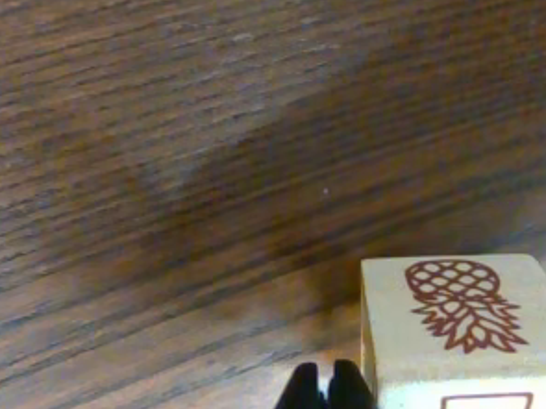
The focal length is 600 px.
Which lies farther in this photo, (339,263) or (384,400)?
(339,263)

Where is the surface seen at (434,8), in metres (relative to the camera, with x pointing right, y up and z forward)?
(0.026, 0.032, 0.093)

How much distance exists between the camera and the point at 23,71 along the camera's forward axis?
7.8cm

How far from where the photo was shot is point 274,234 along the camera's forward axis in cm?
9.8

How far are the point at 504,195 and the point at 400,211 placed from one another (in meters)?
0.02

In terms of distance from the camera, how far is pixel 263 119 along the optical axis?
0.09 metres

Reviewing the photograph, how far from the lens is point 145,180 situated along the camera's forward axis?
88mm

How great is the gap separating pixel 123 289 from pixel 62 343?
0.01m

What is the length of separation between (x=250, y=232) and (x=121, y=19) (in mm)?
37

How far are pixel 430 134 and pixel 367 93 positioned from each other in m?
0.01

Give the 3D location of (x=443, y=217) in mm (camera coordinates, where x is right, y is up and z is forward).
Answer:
(32, -2, 109)

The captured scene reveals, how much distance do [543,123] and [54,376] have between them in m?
0.10

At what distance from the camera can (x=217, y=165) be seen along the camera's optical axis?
9.1 cm

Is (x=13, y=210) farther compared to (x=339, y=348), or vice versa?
(x=339, y=348)

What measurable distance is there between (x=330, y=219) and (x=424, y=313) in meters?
0.02

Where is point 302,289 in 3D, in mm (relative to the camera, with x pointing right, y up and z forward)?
(5, -15, 104)

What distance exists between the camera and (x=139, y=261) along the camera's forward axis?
0.09m

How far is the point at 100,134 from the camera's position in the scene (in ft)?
0.28

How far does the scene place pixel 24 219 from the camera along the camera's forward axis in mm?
85

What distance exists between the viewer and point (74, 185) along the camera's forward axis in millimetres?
85

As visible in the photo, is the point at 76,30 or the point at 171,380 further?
the point at 171,380
